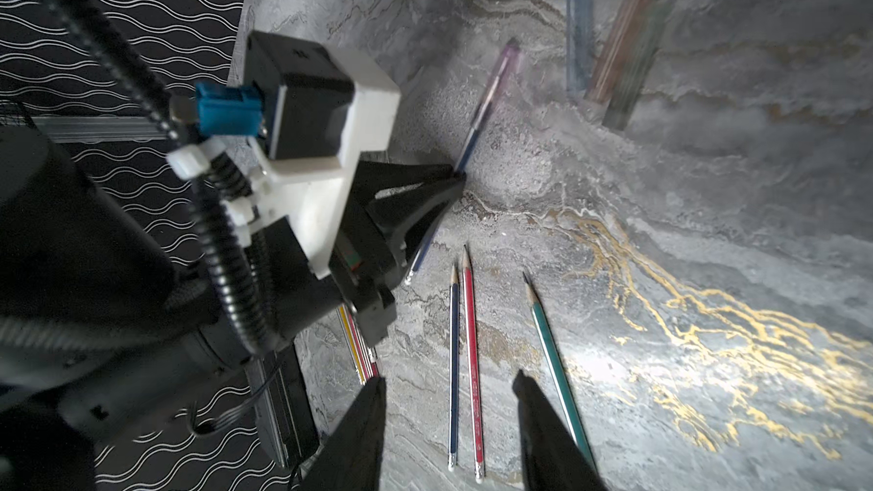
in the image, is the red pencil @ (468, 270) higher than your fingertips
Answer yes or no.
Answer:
yes
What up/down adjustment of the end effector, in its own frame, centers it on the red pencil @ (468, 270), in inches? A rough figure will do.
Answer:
down by 2 inches
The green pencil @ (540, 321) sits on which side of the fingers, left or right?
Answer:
right
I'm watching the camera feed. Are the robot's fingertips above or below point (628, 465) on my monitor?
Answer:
above
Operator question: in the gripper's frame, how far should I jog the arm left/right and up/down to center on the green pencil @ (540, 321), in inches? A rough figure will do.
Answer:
right by 2 inches and down by 2 inches
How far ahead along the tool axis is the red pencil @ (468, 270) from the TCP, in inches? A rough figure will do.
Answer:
5 inches
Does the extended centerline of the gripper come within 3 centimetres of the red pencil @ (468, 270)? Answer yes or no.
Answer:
no
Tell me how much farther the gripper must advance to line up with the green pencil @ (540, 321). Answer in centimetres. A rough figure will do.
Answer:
9 centimetres
